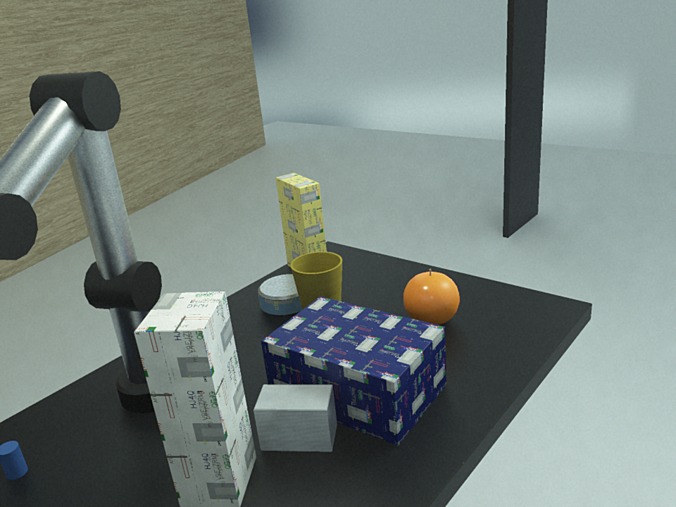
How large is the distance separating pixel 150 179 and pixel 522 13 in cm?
286.1

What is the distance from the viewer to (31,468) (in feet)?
2.235

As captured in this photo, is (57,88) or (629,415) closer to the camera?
(57,88)

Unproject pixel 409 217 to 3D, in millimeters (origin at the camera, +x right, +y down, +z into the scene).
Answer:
(453, -230, 3848)

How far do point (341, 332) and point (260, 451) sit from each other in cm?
16.2

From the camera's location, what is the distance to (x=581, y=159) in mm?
4628

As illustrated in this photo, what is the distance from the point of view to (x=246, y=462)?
62.9 centimetres

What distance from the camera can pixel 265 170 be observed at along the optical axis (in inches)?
202.69

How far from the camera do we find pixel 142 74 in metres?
4.386

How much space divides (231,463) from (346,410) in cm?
15.5

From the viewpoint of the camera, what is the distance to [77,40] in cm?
384.2

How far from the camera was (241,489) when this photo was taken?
610 mm

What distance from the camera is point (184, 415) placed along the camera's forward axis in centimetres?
55.9

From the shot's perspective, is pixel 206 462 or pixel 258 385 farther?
pixel 258 385

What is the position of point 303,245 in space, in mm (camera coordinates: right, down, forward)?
(-59, -14, 1032)

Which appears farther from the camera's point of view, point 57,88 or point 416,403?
point 416,403

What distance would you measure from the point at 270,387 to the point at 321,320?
0.114 metres
